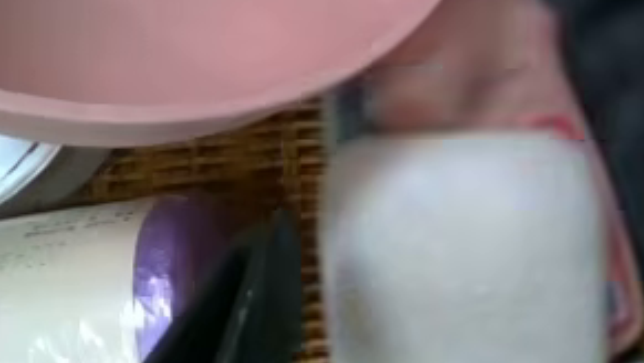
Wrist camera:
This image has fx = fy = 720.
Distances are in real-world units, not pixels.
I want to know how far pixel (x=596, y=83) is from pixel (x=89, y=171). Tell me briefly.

13.7 centimetres or so.

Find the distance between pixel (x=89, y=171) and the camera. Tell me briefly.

About 21.0 centimetres from the camera.

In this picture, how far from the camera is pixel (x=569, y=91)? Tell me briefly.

About 16.6 centimetres from the camera.

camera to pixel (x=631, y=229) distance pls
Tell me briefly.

17.3 centimetres or so.

